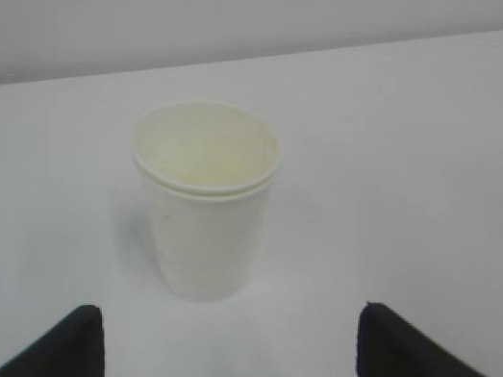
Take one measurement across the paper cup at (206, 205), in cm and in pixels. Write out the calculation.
Real size: about 10.1 cm
Endpoints: (206, 102), (206, 300)
Size in pixels = 300 - 102 = 198 px
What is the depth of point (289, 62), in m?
0.473
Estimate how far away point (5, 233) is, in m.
0.283
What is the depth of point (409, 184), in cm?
33.2
